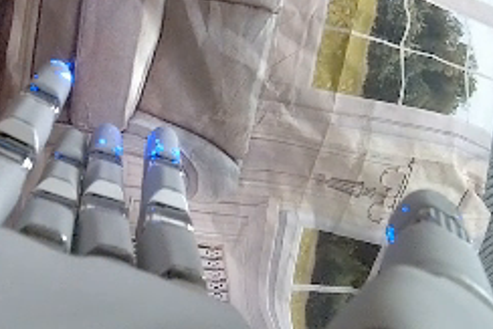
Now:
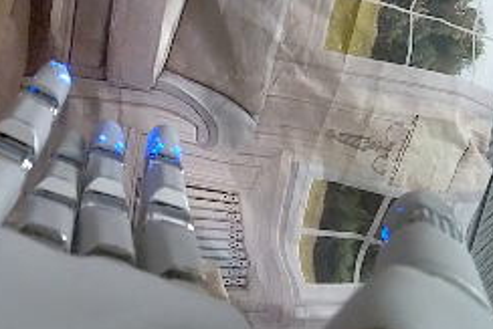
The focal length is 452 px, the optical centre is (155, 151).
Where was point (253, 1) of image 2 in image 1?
[234, 35]
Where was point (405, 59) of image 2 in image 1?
[397, 97]
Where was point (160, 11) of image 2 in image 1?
[132, 45]
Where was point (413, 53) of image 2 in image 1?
[406, 91]
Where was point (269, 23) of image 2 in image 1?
[252, 59]
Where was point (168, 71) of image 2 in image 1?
[142, 112]
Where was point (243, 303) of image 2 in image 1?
out of view
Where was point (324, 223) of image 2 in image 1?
[316, 277]
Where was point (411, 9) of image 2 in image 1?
[401, 44]
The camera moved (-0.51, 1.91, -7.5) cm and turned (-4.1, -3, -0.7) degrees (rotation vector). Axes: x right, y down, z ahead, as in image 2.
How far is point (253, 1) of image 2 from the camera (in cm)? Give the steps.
In image 1: (234, 35)
Lens distortion: small, but non-square pixels can throw off triangulation
Depth ≈ 64.3 cm
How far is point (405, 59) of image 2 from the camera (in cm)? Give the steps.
In image 1: (397, 97)
Lens distortion: small, but non-square pixels can throw off triangulation
Depth ≈ 64.9 cm
